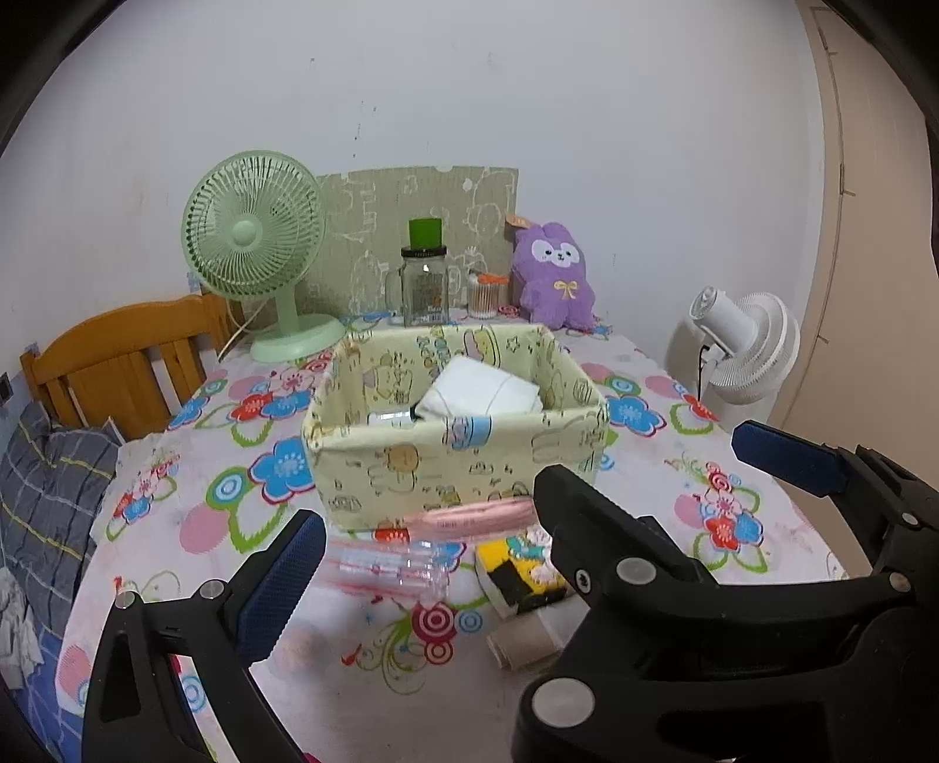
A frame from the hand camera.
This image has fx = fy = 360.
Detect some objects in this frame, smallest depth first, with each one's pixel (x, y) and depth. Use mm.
clear plastic bottle: [418, 570]; 209 mm
pink packet: [477, 522]; 232 mm
green fan: [253, 226]; 349 mm
glass jar: [422, 274]; 519 mm
purple plush toy: [556, 293]; 572 mm
cotton swab container: [485, 290]; 606 mm
white fan: [756, 337]; 610 mm

